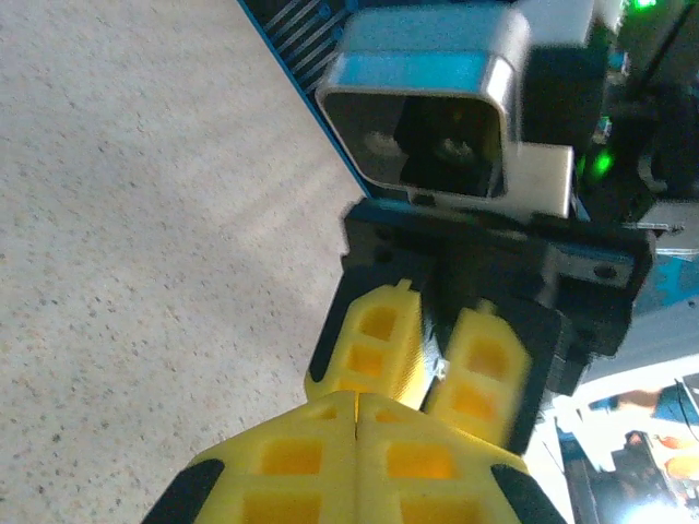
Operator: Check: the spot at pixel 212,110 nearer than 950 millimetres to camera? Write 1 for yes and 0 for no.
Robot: 1
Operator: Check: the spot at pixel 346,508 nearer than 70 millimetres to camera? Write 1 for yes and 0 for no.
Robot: 1
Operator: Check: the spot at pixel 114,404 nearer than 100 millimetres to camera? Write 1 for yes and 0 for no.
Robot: 0
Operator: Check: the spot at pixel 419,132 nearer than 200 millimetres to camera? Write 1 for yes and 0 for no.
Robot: 1
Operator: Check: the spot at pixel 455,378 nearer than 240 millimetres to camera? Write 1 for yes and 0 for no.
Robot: 1
